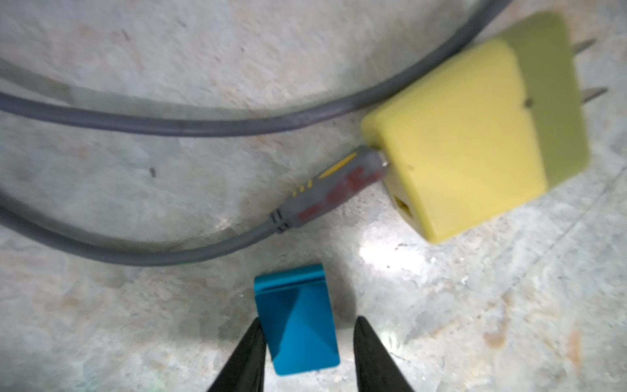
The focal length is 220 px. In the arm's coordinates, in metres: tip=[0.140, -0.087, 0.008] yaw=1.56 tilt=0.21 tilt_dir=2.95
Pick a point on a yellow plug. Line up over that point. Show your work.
Yellow plug: at (474, 135)
Going straight down, the gripper lands at: (309, 324)
Offset right in the picture ≈ 0.041 m
Offset up in the picture ≈ 0.073 m
Picture right, in the arm's axes = (cos(yaw), sin(yaw)) = (cos(1.56), sin(1.56)) = (0.011, 1.000)
Picture up, in the arm's axes = (-sin(yaw), cos(yaw)) = (-1.000, 0.011)
Move = offset right × picture right + offset up × picture up = 0.041 × (0.011, 1.000) + 0.073 × (-1.000, 0.011) = (-0.073, 0.042) m
Goal = tip + move = (0.140, -0.087) + (-0.073, 0.042) = (0.067, -0.045) m
Distance to move = √((-0.073)² + 0.042²) = 0.084 m
Lined up to begin with (within 0.02 m)? 0.084 ≥ 0.02, so no
